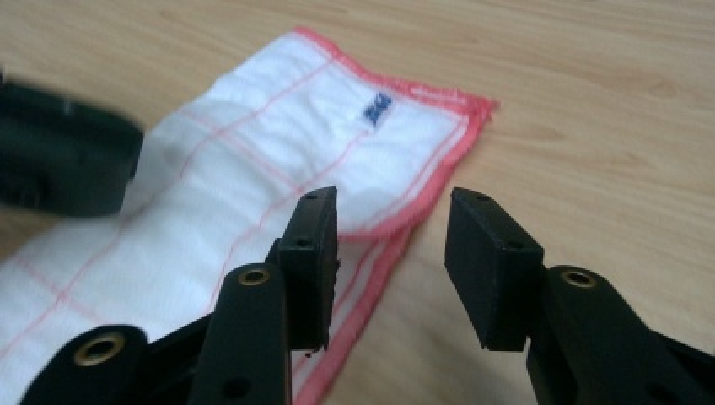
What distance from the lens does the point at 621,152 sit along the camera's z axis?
17.4cm

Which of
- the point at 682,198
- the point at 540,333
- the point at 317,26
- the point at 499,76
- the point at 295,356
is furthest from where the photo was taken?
the point at 317,26

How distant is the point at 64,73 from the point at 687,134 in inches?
14.85

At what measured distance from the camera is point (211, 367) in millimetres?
49

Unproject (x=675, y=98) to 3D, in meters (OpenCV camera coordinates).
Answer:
(0.168, -0.055, 0.193)

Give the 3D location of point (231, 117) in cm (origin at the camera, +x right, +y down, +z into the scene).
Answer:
(-6.5, -4.4, 19.2)

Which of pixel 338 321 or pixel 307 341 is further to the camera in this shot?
pixel 338 321

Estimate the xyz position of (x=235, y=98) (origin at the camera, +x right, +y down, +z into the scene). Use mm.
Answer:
(-67, -57, 200)

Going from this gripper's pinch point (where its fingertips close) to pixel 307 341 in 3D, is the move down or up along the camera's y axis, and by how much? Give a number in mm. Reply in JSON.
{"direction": "down", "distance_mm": 22}

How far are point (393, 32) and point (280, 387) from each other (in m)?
0.248

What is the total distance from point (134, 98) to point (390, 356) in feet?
0.717

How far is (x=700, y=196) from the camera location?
0.158 meters

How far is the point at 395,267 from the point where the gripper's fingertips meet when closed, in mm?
43

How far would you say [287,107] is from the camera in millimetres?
196

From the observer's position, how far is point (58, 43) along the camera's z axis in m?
0.278

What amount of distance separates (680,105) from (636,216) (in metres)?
0.083

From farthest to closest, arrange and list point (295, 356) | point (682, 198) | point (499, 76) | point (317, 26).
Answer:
point (317, 26) > point (499, 76) > point (682, 198) > point (295, 356)

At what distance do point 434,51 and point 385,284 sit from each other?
16.0cm

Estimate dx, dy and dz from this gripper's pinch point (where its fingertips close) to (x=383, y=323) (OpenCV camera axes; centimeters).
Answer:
(0.1, 3.9, 2.5)

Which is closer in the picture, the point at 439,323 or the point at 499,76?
the point at 439,323

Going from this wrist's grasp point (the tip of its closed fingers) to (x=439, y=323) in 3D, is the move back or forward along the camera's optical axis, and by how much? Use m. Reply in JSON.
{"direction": "forward", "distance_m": 0.023}

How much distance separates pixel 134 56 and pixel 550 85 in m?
0.276

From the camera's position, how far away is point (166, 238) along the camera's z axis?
0.156 metres

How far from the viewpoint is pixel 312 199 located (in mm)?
93

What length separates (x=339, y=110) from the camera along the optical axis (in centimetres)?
20.3

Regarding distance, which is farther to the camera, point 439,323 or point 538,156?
point 538,156

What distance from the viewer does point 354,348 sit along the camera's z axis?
0.132m
